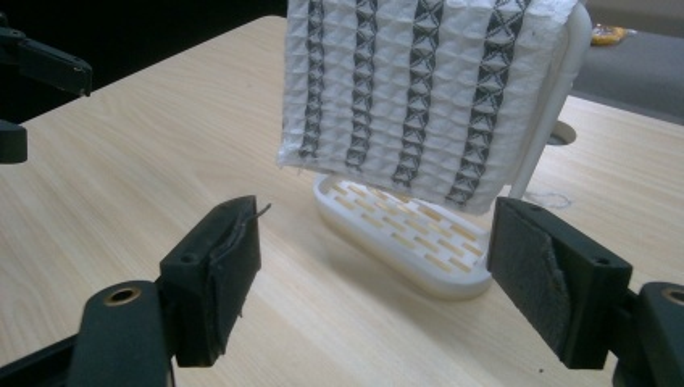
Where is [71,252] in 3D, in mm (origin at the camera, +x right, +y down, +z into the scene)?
(-236, 52, 305)

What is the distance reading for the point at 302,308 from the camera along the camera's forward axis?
256 mm

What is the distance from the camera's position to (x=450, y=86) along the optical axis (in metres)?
0.17

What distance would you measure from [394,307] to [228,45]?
1.686 feet

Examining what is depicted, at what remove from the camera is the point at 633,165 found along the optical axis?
33.3cm

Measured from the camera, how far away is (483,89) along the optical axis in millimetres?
158

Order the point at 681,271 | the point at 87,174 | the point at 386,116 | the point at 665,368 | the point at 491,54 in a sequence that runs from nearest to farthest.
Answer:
the point at 665,368 → the point at 491,54 → the point at 386,116 → the point at 681,271 → the point at 87,174

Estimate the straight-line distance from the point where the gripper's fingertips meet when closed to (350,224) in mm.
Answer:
170

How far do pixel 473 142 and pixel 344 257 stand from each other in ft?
0.48

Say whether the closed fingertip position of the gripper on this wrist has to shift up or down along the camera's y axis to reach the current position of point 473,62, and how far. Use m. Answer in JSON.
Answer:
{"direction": "up", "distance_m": 0.064}

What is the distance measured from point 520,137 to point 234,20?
4.758ft

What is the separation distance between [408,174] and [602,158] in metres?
0.25

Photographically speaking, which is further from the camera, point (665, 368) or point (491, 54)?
point (491, 54)

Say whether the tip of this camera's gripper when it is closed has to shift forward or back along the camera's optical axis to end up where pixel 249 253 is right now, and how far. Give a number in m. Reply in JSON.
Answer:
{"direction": "back", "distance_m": 0.026}

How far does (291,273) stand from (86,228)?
205mm

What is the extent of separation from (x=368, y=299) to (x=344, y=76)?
15.6 cm

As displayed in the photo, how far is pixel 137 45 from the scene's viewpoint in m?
1.09

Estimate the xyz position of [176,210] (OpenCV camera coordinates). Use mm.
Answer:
(-156, 16, 332)

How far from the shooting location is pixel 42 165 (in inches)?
15.48

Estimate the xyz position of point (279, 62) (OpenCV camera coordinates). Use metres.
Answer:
(-0.093, -0.198, 0.528)

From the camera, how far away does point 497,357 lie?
22.4 centimetres

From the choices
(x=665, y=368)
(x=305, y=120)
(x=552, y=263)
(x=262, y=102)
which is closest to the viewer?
(x=665, y=368)

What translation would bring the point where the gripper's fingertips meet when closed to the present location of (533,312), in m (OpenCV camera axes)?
(0.036, 0.021, -0.031)

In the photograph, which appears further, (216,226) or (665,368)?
(216,226)

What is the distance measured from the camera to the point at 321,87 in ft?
0.70

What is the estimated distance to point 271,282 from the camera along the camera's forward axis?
0.27 meters
